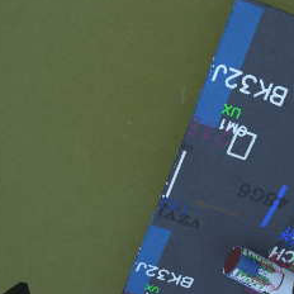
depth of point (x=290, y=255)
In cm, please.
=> 16.9 cm
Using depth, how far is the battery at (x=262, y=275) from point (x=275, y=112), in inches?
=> 2.7 in
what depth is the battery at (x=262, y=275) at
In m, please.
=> 0.160 m
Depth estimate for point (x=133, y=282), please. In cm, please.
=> 19.1 cm
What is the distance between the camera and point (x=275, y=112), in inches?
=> 5.6 in
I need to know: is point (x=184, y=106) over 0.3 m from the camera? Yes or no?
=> no
